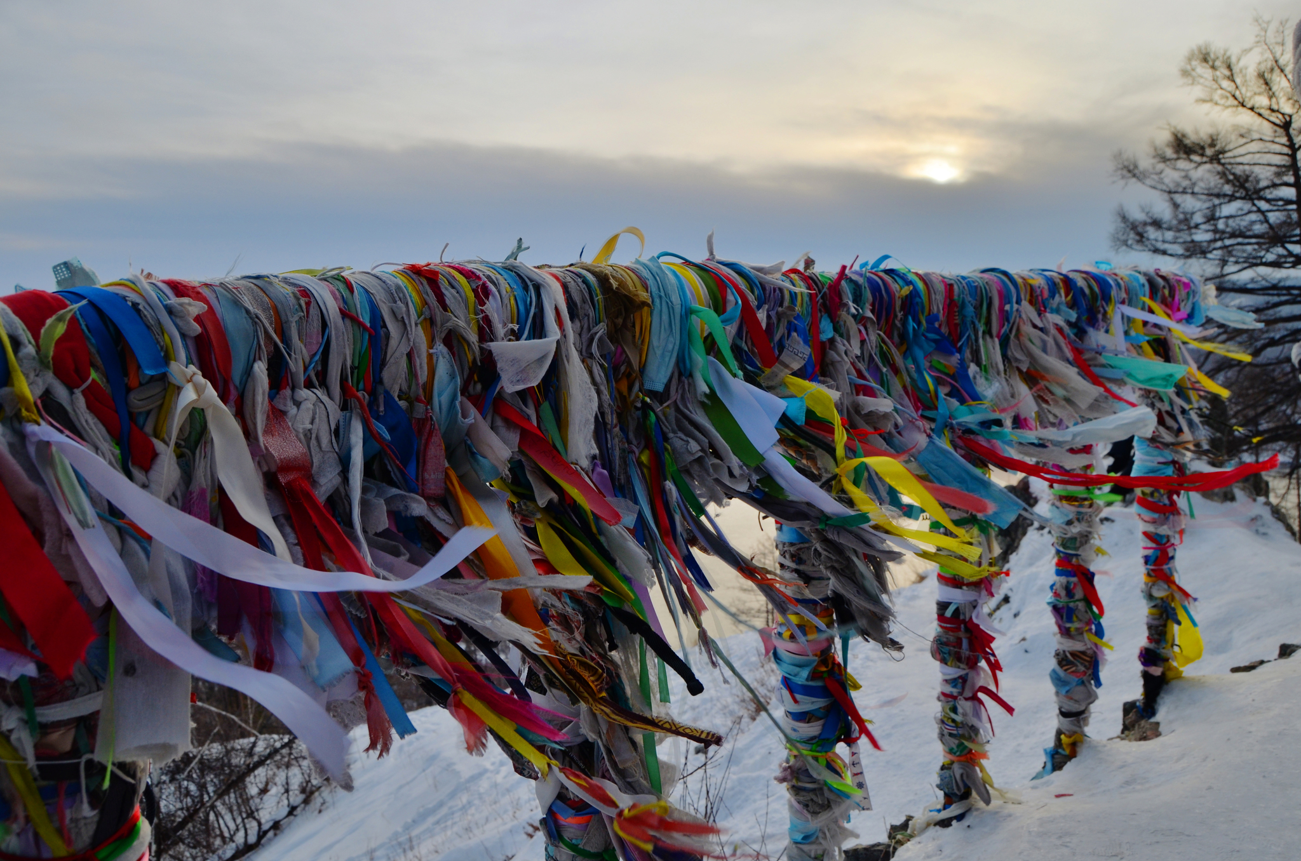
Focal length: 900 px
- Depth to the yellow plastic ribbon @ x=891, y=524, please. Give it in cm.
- 126.7 centimeters
